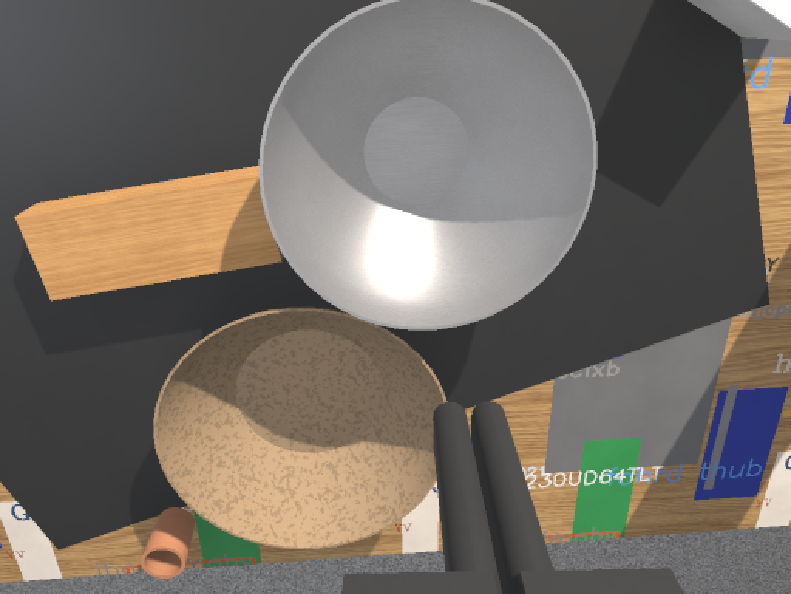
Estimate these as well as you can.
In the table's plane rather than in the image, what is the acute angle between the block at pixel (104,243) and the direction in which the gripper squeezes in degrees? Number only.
7

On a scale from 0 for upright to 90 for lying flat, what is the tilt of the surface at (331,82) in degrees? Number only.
39

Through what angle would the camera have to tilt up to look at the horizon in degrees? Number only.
65

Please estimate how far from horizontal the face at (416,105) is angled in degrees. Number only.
1

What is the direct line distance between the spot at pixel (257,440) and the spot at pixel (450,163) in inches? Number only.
9

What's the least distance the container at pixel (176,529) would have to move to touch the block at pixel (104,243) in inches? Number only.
7

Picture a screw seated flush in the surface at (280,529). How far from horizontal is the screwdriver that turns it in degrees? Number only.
28

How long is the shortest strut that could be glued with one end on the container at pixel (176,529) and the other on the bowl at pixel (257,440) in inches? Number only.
2

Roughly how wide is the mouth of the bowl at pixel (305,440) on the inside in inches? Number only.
7

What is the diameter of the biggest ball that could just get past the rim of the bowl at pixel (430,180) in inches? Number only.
6

